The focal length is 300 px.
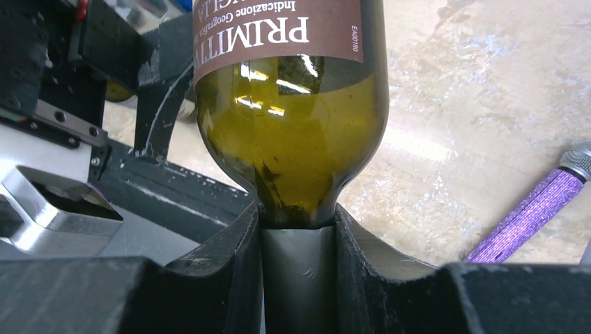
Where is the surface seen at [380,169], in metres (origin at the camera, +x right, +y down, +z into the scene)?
(0.126, -0.003, 0.478)

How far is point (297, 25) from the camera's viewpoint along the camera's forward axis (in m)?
0.09

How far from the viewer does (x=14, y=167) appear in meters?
0.13

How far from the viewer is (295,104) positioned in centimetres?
9.0

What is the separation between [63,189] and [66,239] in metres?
0.03

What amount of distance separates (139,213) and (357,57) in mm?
557

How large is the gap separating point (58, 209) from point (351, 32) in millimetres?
137

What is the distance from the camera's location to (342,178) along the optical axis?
107 millimetres

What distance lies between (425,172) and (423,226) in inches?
3.32

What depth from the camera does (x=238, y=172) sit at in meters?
0.10

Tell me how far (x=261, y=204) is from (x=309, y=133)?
3.3 cm

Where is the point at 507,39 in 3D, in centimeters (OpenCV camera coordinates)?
(30.7, -19.7, 44.6)

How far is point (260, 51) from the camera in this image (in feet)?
0.28

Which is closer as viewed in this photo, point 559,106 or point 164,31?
point 164,31

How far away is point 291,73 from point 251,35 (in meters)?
0.01

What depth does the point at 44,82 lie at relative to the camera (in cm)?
15.5

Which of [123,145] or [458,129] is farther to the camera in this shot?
[123,145]

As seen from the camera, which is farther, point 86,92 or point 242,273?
point 86,92

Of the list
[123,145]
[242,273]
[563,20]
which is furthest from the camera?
[123,145]

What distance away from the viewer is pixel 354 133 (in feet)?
0.32

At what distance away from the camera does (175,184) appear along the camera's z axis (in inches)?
21.04

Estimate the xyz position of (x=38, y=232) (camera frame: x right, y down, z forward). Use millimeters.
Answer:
(-109, 25, 125)

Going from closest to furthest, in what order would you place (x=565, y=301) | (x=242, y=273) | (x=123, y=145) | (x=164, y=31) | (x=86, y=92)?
1. (x=565, y=301)
2. (x=242, y=273)
3. (x=86, y=92)
4. (x=164, y=31)
5. (x=123, y=145)
